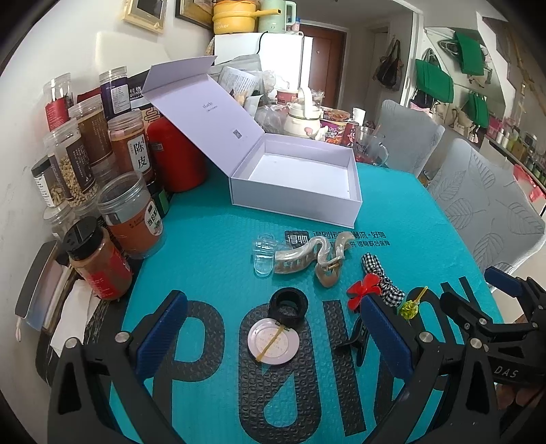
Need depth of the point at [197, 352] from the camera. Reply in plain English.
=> The point at [197, 352] has a depth from the camera of 19.2 centimeters.
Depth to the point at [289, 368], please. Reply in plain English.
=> Relative to the camera, the point at [289, 368] sits at a depth of 18.8 centimeters.
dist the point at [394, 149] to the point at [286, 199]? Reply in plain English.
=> The estimated distance from the point at [286, 199] to the point at [394, 149] is 77.0 centimeters.
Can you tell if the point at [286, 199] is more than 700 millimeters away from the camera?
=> Nope
